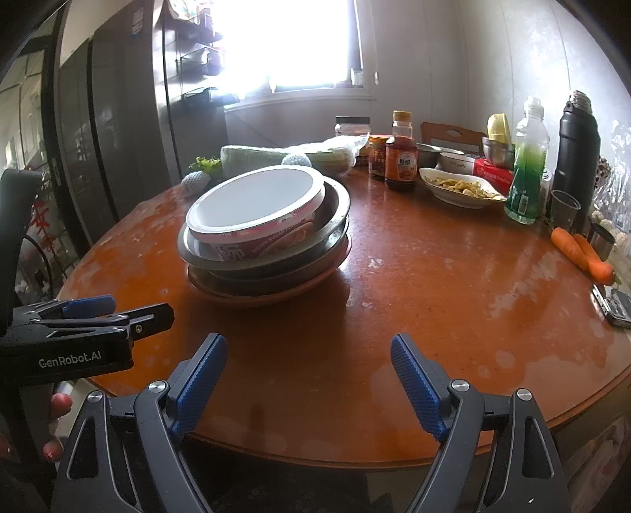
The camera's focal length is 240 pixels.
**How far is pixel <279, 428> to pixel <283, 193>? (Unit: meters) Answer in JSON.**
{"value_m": 0.191}

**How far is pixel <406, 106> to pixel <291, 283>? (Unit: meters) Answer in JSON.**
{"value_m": 1.499}

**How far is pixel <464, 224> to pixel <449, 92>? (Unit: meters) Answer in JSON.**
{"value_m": 1.403}

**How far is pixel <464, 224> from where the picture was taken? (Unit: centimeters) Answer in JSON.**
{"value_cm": 30.5}

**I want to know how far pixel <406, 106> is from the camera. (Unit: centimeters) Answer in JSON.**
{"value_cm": 113.7}

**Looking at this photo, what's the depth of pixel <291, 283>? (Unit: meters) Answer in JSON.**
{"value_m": 0.171}

